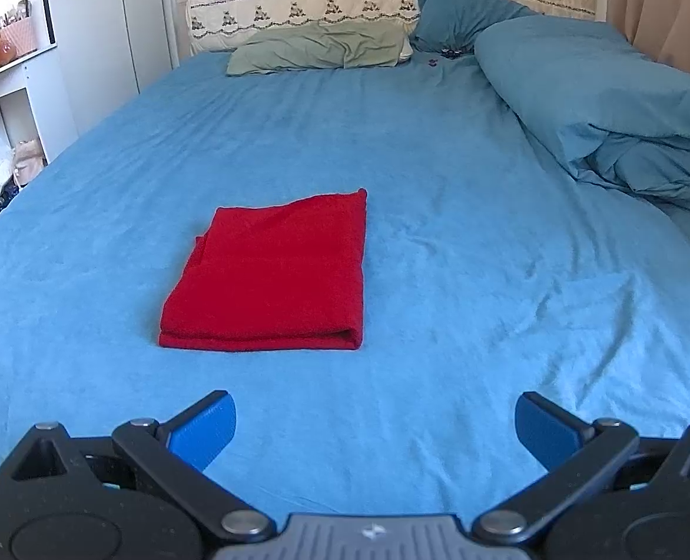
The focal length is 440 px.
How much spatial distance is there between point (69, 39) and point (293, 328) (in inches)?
55.44

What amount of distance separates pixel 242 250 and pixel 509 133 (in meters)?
0.691

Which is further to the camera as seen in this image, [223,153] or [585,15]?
[585,15]

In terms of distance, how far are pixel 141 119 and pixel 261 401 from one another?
42.62 inches

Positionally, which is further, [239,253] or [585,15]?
[585,15]

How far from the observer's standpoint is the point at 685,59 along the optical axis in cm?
79.2

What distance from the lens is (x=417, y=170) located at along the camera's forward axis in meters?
0.777

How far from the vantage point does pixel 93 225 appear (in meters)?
0.684

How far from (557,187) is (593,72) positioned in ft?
0.924

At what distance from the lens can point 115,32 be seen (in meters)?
1.371

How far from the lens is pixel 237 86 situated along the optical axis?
1.374 meters

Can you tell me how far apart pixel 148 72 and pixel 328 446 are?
6.359 ft

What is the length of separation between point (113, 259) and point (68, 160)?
1.841ft

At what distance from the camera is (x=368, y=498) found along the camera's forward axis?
12.61 inches

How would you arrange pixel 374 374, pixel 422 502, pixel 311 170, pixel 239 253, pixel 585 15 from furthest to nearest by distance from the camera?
pixel 585 15, pixel 311 170, pixel 239 253, pixel 374 374, pixel 422 502

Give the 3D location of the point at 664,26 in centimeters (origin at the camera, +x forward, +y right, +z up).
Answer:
(87.9, 93.5, 78.7)

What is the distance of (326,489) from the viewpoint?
328mm

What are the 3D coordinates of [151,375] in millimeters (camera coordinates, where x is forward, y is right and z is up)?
(428, -209, -100)

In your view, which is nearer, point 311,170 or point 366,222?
point 366,222

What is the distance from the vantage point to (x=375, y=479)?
0.333 m

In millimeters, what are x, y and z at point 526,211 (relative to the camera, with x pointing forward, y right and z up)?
(647, 287, 112)

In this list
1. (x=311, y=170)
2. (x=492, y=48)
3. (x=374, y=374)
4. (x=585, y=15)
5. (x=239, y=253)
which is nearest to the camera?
(x=374, y=374)

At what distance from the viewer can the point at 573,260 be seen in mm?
548
